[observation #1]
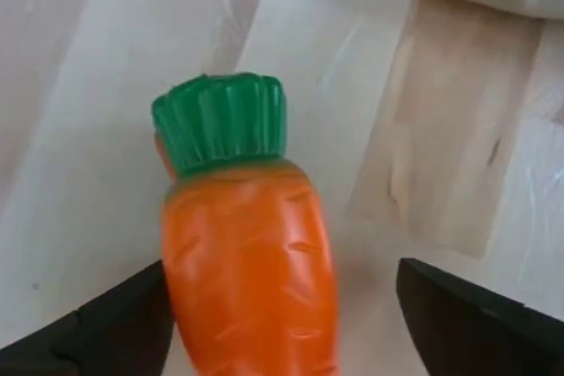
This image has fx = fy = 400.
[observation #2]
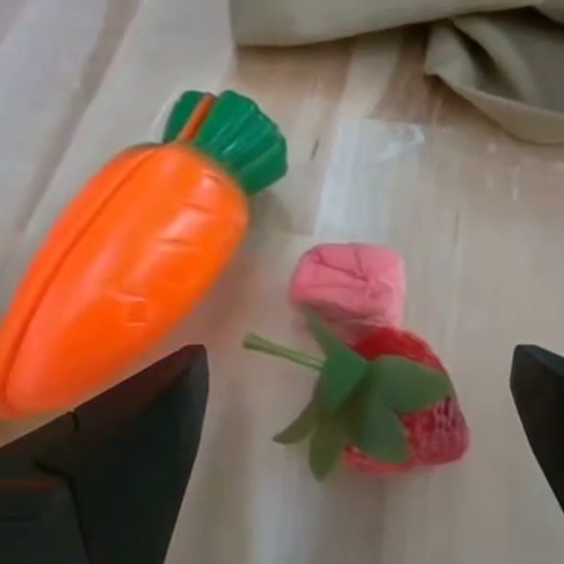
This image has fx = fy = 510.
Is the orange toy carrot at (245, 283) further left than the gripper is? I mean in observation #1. Yes.
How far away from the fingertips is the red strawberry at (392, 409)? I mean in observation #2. 1.4 centimetres.
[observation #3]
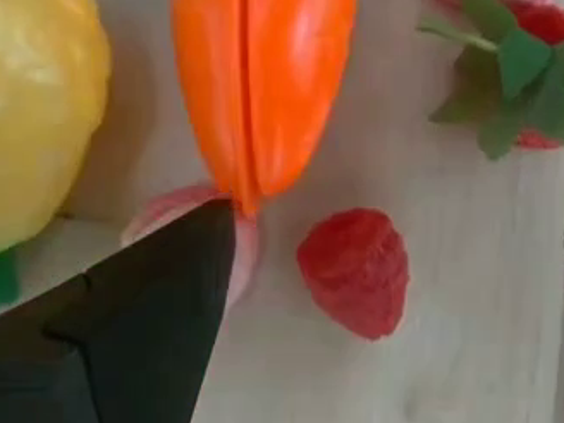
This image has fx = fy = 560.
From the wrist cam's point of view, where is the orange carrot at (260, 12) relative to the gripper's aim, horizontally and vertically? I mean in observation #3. Slide 2.8 centimetres left and 4.1 centimetres up.
